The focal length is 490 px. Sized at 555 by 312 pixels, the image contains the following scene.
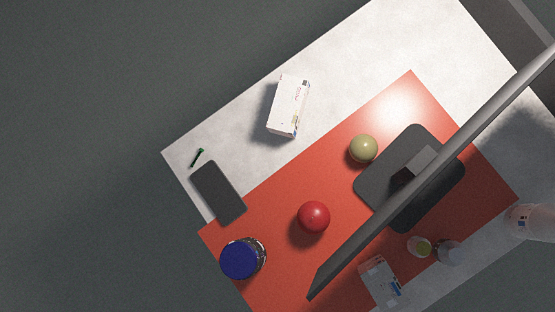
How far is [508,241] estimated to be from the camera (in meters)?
1.089

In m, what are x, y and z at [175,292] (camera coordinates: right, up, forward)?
(-0.437, -0.585, 2.099)

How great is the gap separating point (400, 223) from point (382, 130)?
0.220 m

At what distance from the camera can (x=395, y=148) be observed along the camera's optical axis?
3.721ft

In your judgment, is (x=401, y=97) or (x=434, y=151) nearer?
(x=434, y=151)

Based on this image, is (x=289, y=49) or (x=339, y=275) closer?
(x=339, y=275)

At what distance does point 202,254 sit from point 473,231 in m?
1.286

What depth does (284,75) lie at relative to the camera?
1122 mm

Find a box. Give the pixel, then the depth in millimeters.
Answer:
[288,105], 1113 millimeters

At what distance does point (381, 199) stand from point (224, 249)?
0.375m

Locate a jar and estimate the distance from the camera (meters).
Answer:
[242, 258], 1.031 meters

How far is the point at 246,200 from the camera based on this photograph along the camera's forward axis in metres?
1.175

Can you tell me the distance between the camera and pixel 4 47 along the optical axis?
2.336 meters

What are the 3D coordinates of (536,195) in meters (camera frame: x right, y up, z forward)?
(0.581, -0.089, 1.092)

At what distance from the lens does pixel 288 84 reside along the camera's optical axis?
1.119 metres

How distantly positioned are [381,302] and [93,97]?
1.752m

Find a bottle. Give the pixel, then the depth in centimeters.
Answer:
(419, 246), 100.7 centimeters

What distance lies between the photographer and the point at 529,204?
1.010 meters

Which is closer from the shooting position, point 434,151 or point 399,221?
point 434,151

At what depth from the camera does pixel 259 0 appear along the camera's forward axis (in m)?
2.199
